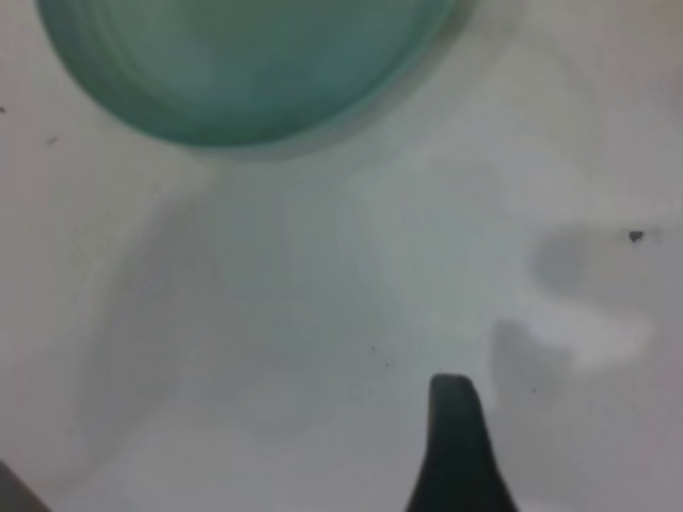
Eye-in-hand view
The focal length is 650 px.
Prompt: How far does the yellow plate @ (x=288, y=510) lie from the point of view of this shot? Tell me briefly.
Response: I don't see the yellow plate anywhere in the frame.

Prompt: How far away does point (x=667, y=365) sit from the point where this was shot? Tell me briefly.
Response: About 21.9 cm.

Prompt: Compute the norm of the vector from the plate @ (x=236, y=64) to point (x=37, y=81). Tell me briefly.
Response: About 10.4 cm, straight-line.

